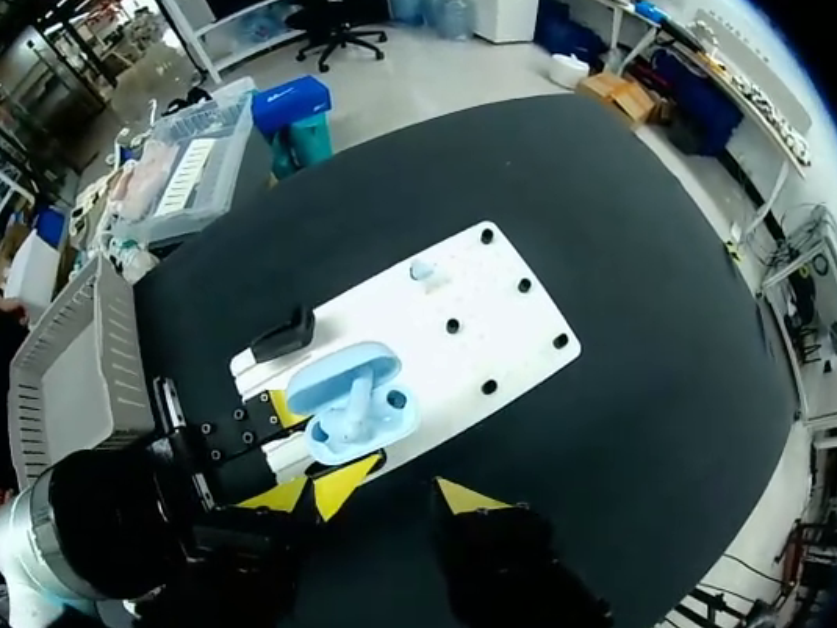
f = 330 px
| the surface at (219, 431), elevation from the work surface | 0.14 meters |
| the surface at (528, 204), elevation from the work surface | 0.00 meters |
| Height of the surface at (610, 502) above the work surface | 0.00 meters |
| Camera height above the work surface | 0.28 meters |
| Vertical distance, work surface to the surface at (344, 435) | 0.15 meters |
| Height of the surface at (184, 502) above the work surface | 0.15 meters |
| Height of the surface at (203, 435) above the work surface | 0.15 meters |
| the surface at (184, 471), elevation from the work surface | 0.15 meters |
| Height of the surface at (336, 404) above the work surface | 0.15 meters |
